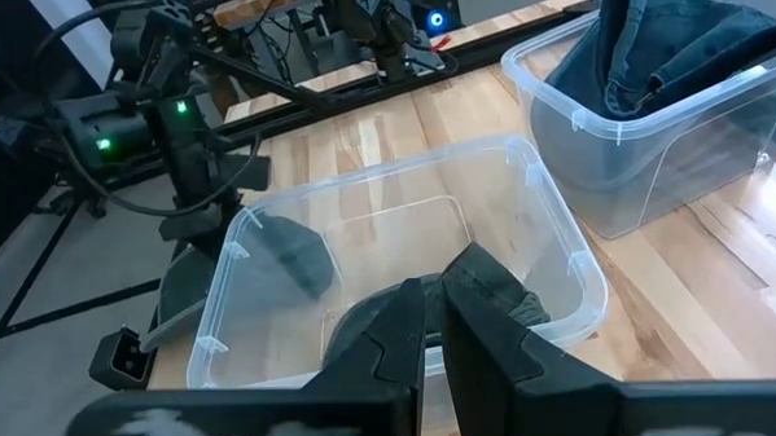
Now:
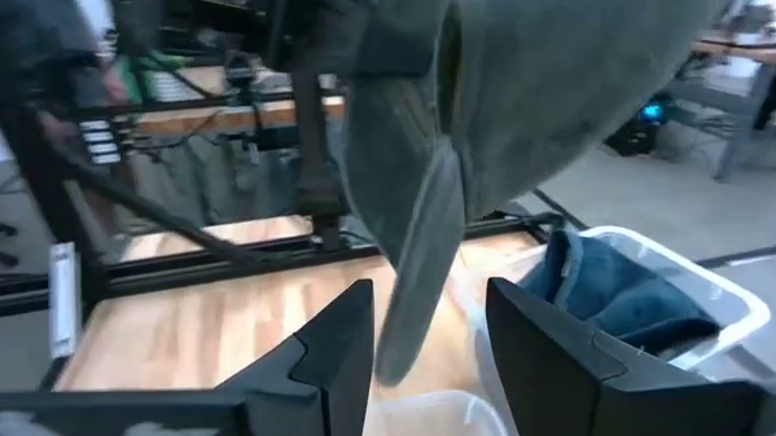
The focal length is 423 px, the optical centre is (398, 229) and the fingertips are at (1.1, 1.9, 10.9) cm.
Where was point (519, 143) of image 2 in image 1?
out of view
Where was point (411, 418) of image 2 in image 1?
[458, 163]
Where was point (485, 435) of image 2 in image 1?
[521, 162]
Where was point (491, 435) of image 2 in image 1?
[526, 158]
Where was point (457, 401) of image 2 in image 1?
[499, 144]
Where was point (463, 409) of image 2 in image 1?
[504, 152]
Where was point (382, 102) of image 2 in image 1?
out of view
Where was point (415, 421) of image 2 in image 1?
[462, 164]
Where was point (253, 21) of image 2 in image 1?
out of view
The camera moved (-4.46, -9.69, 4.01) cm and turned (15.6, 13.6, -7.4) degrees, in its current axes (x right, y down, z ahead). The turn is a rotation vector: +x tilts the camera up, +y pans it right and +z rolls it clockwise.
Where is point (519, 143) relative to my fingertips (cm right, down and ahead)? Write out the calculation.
Match in image 1: out of view, so can't triangulate
Depth by eye ≈ 12.3 cm
Right of the camera = (x − centre x) × depth / focal length = (519 − 398) × 12.3 / 423 = 3.5 cm
Down from the camera = (y − centre y) × depth / focal length = (143 − 229) × 12.3 / 423 = -2.5 cm
Offset = (right, down, depth) − fingertips = (3.5, -2.5, 12.3) − (1.1, 1.9, 10.9) = (2.4, -4.4, 1.4) cm
Between the fingers? no
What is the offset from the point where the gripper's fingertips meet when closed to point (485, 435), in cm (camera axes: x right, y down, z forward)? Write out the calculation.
Match in image 1: (521, 162)
Lens distortion: small
Corrected for the turn = (521, 162) rotated by (-15.6, -13.6, 7.4) degrees = (417, 288)
Disparity in y = 288 − 435 = -147 px
Pixels from centre = 288 − 229 = 59 px
Depth = (focal length × move down − pixels from centre × move ahead) / disparity = (423 × (-9.69) − 59 × 4.01) / (-147) = (-4098.87 − 236.59) / (-147) = -4335.46 / (-147) = 29.5 cm
Right of the camera = (x − centre x) × depth / focal length = (485 − 398) × 29.5 / 423 = 6.1 cm
Down from the camera = (y − centre y) × depth / focal length = (435 − 229) × 29.5 / 423 = 14.4 cm
Offset = (right, down, depth) − fingertips = (6.1, 14.4, 29.5) − (1.1, 1.9, 10.9) = (5.0, 12.5, 18.6) cm
Between the fingers? no
